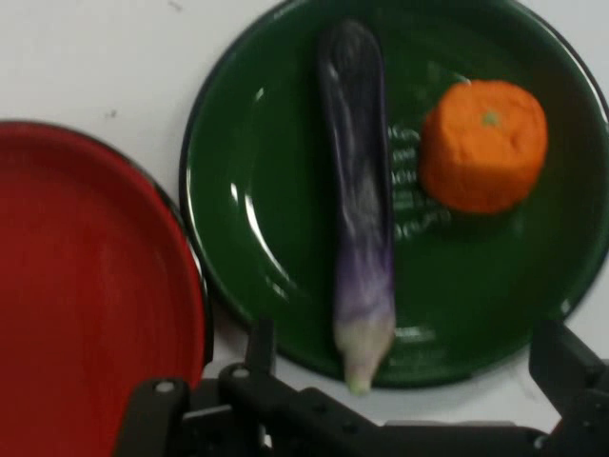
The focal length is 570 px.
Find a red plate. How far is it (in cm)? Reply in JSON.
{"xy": [86, 305], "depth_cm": 32.1}
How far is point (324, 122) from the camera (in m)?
0.304
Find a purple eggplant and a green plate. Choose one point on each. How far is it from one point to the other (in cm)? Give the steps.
Purple eggplant: at (360, 209), depth ≈ 28.6 cm
Green plate: at (258, 239), depth ≈ 31.6 cm
Gap across the image ≈ 5.5 cm
Depth gap = 31.6 - 28.6 = 3.0 cm
Total distance = √(gap across the image² + depth gap²) = √(5.5² + 3.0²) = 6.3 cm
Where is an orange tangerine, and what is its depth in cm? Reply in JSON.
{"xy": [484, 144], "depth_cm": 26.9}
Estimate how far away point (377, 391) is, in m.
0.297
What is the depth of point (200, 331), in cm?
27.6
